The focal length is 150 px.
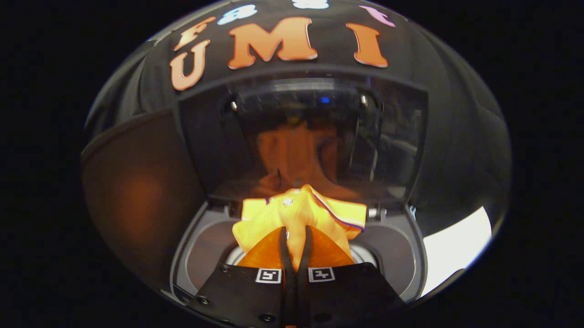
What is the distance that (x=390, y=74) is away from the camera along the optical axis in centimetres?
40.6

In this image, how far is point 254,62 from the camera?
43.3 centimetres

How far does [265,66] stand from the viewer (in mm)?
446

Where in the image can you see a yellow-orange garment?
(296, 212)

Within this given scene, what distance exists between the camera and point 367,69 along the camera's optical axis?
417mm

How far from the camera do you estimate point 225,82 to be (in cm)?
48.5

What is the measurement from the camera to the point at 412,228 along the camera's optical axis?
6.60 inches

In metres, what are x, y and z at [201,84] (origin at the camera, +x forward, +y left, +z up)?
(0.482, 0.456, 0.458)

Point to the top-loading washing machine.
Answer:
(205, 246)

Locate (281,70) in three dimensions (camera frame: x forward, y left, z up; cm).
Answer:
(45.7, 5.9, 43.9)

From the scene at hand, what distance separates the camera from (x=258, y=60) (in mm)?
429

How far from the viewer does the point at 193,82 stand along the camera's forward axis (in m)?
0.463
